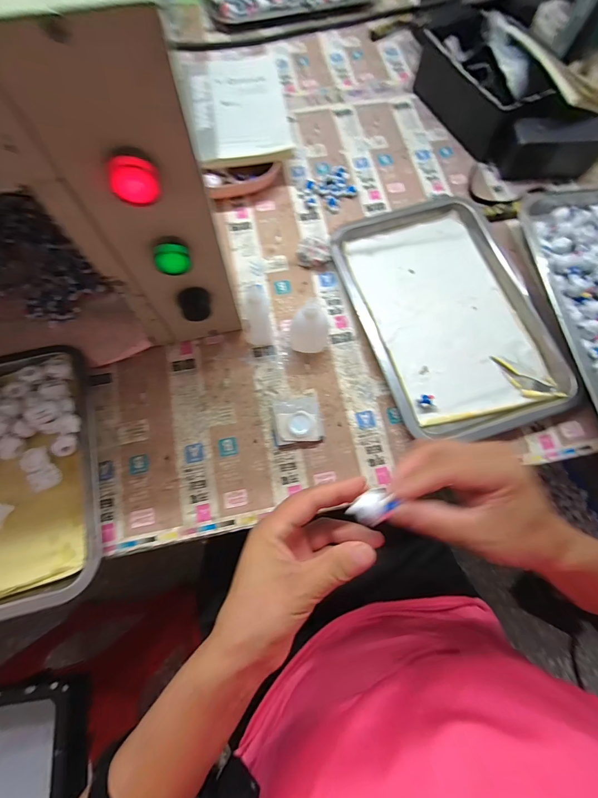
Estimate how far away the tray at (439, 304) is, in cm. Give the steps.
Endpoints: (405, 208), (505, 433)
True size ≈ 30.4 cm
Apparent size = √((505 − 405)² + (433 − 208)²) = 246 px
Focal length ≈ 340 px
Distance = focal length × true size ÷ apparent size = 340 × 30.4 ÷ 246 = 42.0 cm
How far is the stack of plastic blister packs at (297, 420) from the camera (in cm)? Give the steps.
Endpoints: (304, 395), (313, 444)
True size ≈ 5.5 cm
Apparent size = √((313 − 304)² + (444 − 395)²) = 50 px
Distance = focal length × true size ÷ apparent size = 340 × 5.5 ÷ 50 = 37.4 cm
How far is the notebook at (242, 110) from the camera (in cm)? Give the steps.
Endpoints: (185, 110), (287, 110)
True size ≈ 14.7 cm
Apparent size = 287 − 185 = 102 px
Distance = focal length × true size ÷ apparent size = 340 × 14.7 ÷ 102 = 49.0 cm
